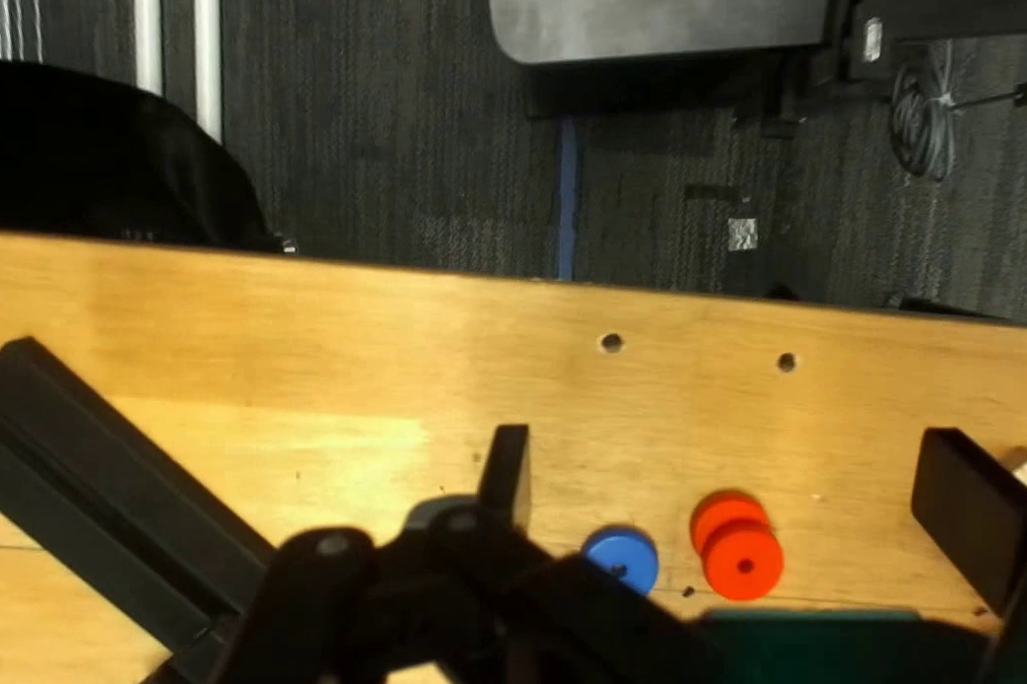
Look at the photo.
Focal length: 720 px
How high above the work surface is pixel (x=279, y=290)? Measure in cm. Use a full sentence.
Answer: Measured up from the work surface, pixel (x=279, y=290) is at 0.0cm.
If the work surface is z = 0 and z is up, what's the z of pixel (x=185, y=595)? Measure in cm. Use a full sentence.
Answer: Relative to the work surface, the height of pixel (x=185, y=595) is 1.7cm.
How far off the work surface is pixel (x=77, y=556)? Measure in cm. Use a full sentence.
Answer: Relative to the work surface, the height of pixel (x=77, y=556) is 1.5cm.
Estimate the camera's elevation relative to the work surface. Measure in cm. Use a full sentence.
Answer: The camera is 31.3cm above the work surface.
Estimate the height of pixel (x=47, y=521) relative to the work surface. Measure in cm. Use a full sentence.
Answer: Measured up from the work surface, pixel (x=47, y=521) is at 1.5cm.
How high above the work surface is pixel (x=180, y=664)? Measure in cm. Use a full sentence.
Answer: Pixel (x=180, y=664) is 1.9cm above the work surface.
